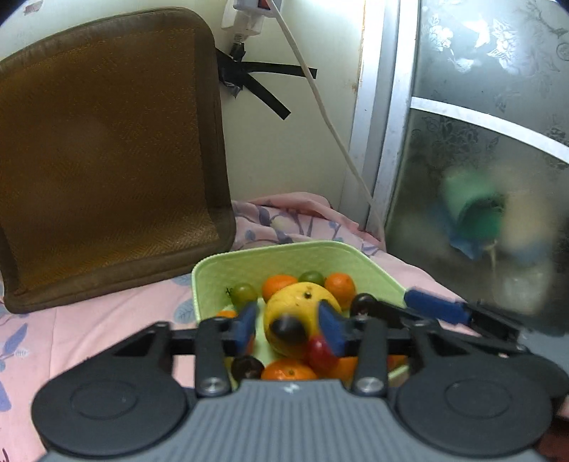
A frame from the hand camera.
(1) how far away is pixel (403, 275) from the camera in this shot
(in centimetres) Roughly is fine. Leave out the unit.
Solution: 33
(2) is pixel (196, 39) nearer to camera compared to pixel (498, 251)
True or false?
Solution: true
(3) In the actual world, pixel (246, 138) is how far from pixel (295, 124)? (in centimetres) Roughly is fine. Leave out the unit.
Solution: 9
